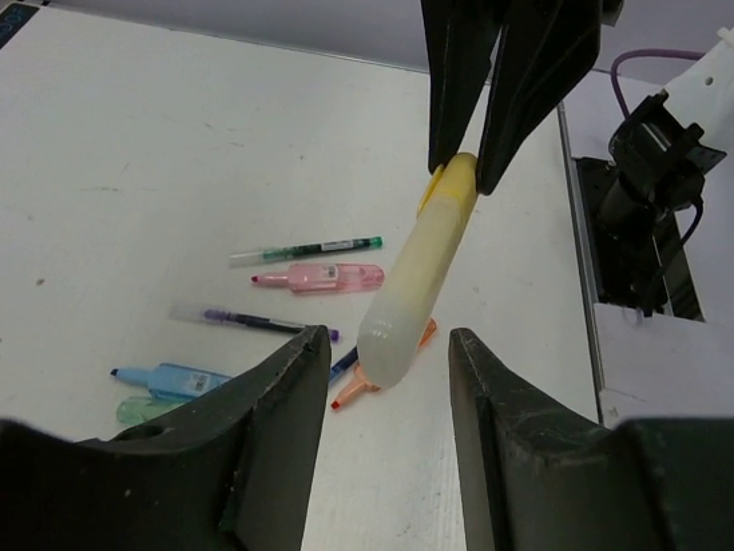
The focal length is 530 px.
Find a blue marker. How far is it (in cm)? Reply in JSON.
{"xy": [167, 381], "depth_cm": 39.2}
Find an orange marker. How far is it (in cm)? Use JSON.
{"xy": [352, 385], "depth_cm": 41.8}
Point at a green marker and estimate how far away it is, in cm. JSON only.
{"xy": [260, 256], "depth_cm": 47.8}
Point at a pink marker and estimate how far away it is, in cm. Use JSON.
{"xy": [304, 278], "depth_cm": 46.3}
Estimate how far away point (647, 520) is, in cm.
3.1
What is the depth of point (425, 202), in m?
0.198
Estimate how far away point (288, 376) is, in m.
0.103
